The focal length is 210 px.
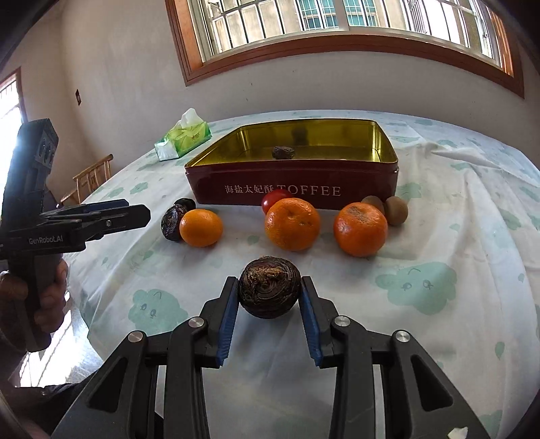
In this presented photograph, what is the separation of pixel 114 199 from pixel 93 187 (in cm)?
105.7

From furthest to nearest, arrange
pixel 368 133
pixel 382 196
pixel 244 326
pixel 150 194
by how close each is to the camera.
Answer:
pixel 150 194 > pixel 368 133 > pixel 382 196 > pixel 244 326

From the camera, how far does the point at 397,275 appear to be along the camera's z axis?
125 millimetres

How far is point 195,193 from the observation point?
247 millimetres

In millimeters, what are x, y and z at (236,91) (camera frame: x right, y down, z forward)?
(-143, -603, 754)

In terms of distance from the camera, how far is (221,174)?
21.2 centimetres

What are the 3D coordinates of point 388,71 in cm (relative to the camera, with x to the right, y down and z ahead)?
(40.1, -53.3, 45.6)

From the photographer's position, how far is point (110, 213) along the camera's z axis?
124 mm

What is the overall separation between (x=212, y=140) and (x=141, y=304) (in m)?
0.48

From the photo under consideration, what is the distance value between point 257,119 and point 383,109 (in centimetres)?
45.0

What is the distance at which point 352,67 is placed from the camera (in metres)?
0.51

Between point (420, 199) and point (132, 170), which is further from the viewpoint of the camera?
point (132, 170)

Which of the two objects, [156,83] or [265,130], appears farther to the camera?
[156,83]

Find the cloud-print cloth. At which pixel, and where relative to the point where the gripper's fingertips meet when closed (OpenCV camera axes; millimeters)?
[438, 236], offset (147, -30, 7)

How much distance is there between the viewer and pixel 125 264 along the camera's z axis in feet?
0.62

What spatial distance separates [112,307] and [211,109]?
3.208 ft

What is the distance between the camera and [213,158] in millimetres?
285

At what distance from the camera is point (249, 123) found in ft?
1.94
